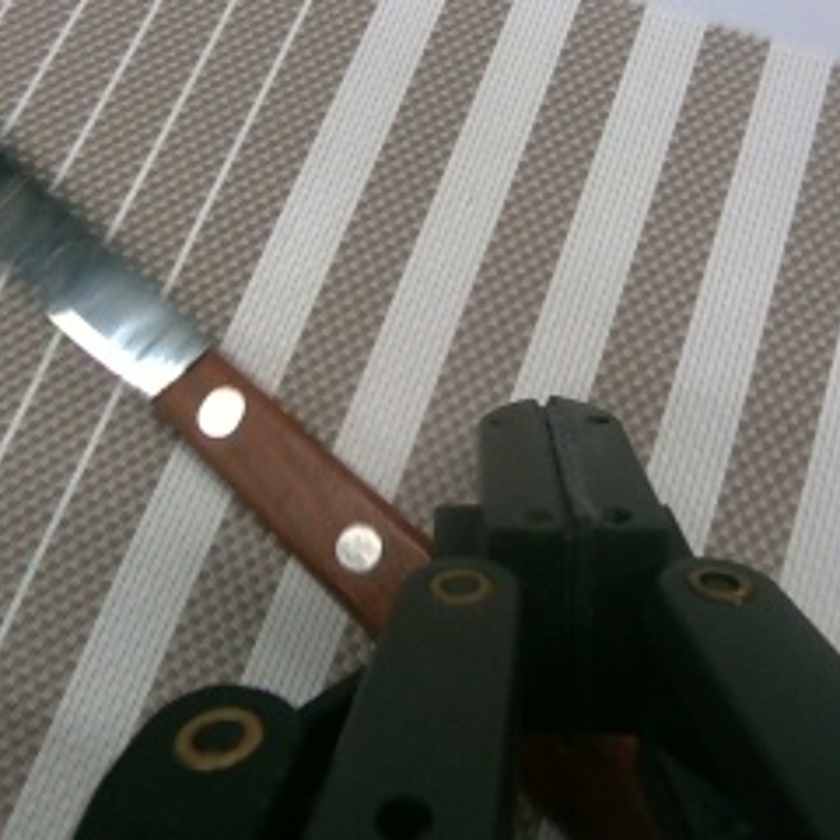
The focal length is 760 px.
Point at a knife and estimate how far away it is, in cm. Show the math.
Position in the image: (341, 530)
Edge pixels: (70, 337), (134, 272)
Apparent size = sqrt((134 - 70)^2 + (337 - 272)^2) = 91 px
True size: about 1.4 cm
Depth = focal length * true size / apparent size = 760 * 1.4 / 91 = 11.7 cm
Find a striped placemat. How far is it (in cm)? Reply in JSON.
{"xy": [481, 204], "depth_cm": 12.5}
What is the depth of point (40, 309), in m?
0.120
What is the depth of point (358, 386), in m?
0.117
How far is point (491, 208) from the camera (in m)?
0.125
